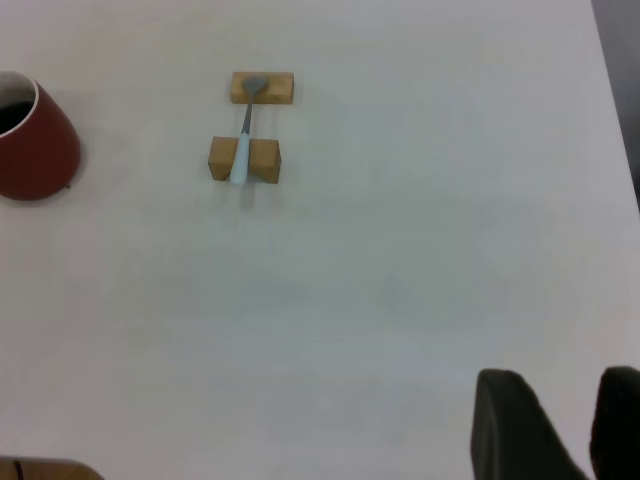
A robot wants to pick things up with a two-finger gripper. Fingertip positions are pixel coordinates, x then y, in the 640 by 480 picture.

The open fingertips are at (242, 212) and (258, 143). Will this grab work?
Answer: Yes

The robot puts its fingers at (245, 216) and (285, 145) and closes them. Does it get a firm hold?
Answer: Yes

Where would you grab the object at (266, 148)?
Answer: [[223, 161], [298, 167]]

